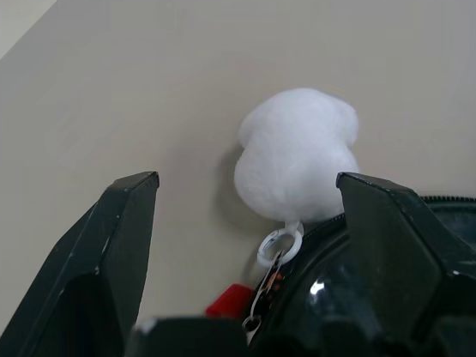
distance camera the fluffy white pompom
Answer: approx. 5.5 inches
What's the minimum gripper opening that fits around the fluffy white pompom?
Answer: approx. 1.9 inches
